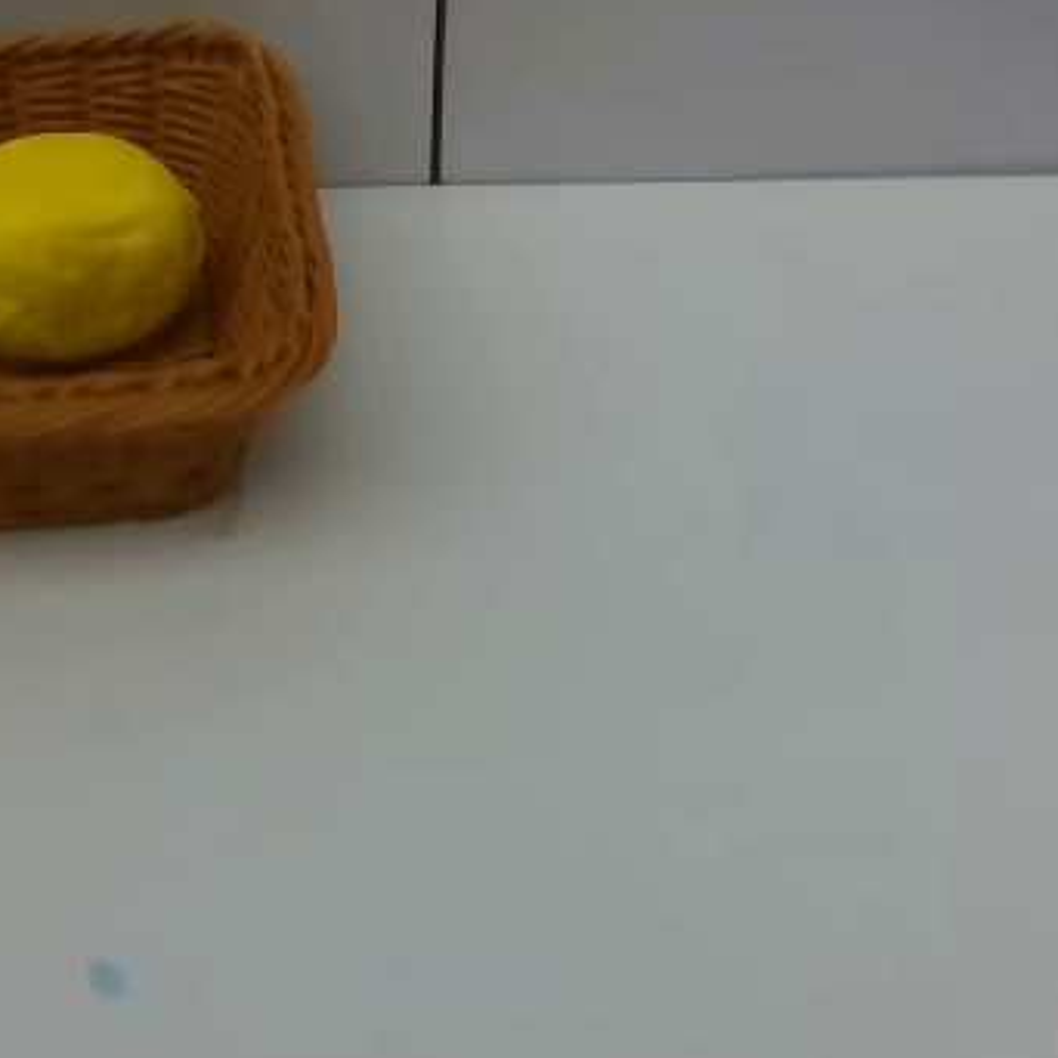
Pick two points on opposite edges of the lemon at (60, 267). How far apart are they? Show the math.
Physical size ≈ 6.5 cm
Edge pixels: (60, 134), (60, 360)
Size in pixels = 360 - 134 = 226 px
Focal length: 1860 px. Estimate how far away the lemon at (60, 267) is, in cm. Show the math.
Depth = focal length * physical size / size in pixels = 1860 * 6.5 / 226 = 53.5 cm
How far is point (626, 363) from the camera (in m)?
0.61
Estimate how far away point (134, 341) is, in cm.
57.7
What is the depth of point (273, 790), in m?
0.48
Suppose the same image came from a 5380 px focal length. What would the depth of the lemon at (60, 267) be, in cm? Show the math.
Depth = focal length * physical size / size in pixels = 5380 * 6.5 / 226 = 154.7 cm
